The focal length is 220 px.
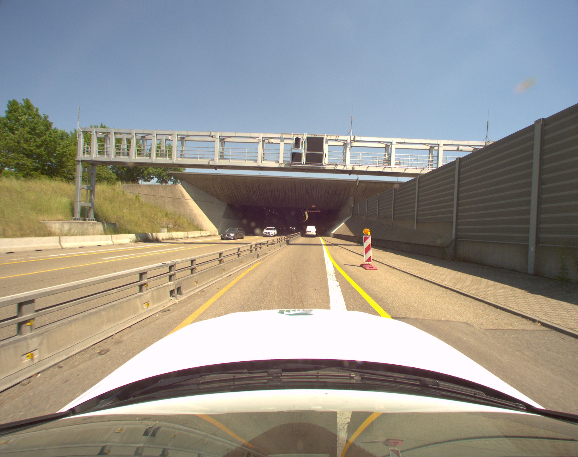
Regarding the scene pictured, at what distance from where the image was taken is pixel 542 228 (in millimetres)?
7368

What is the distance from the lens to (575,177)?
21.3 feet

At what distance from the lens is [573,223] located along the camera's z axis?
6486mm

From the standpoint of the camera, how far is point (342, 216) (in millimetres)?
39225

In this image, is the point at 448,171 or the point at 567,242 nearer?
the point at 567,242

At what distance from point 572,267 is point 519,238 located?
1926mm

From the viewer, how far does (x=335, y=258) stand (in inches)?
442

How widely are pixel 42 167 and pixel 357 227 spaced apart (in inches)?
1329

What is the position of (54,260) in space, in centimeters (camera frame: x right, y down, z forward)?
(-1095, 152, 994)

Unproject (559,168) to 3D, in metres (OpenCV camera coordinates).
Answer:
(8.50, -1.84, 6.89)

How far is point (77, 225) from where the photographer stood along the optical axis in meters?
17.8

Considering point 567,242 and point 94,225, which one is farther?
point 94,225

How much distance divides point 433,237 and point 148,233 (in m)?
25.2

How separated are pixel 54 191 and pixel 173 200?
1415 cm

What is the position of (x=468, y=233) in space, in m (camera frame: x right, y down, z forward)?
(8.66, 0.31, 10.65)

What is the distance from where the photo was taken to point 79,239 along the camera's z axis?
50.7ft

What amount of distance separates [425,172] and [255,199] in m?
28.3

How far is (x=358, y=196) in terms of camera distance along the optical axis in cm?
3717

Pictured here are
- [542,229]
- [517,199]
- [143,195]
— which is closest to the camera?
[542,229]

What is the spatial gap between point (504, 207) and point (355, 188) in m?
27.5

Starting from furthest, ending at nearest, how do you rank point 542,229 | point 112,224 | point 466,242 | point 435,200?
point 112,224 > point 435,200 > point 466,242 > point 542,229

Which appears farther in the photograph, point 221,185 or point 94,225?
point 221,185

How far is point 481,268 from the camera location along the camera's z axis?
912cm
